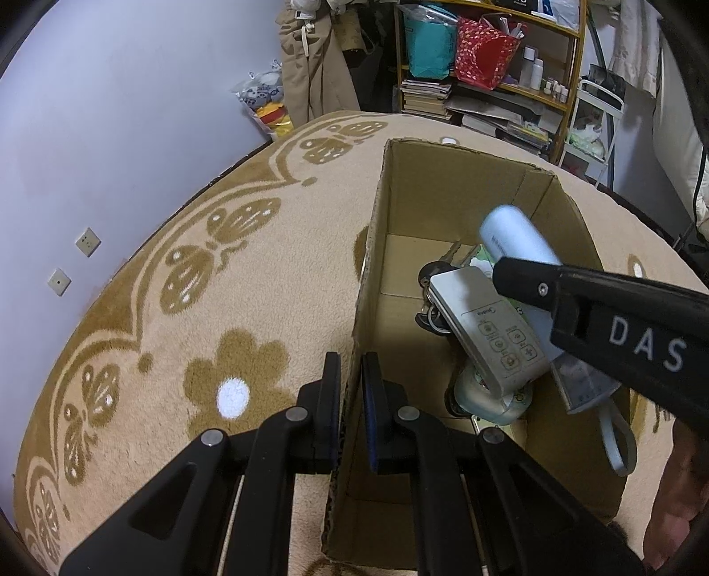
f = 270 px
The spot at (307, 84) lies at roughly 85.2 cm from the camera.
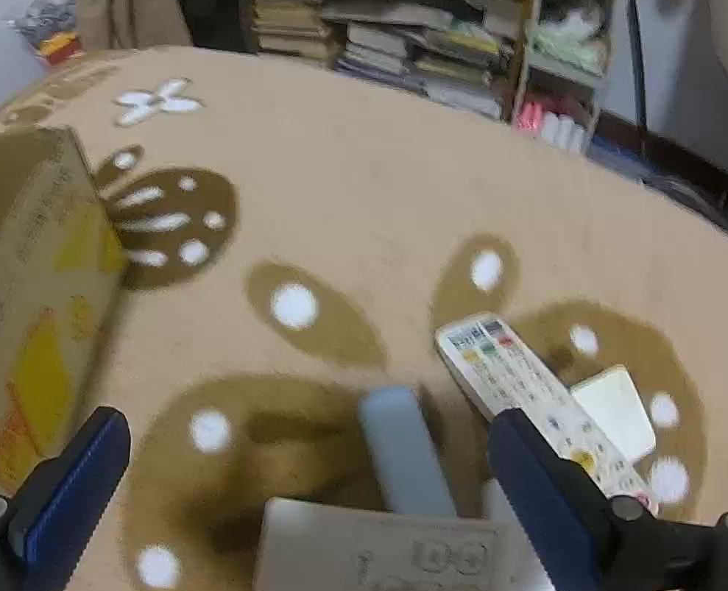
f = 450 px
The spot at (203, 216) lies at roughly 28.9 cm from the camera.
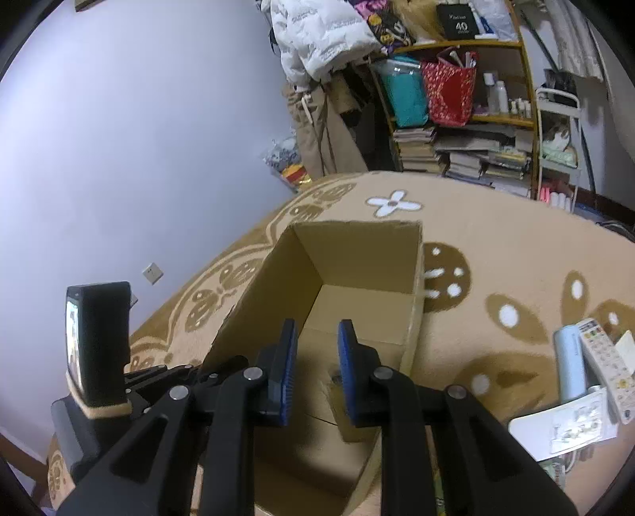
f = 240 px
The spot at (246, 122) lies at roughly 110.3 cm from the camera.
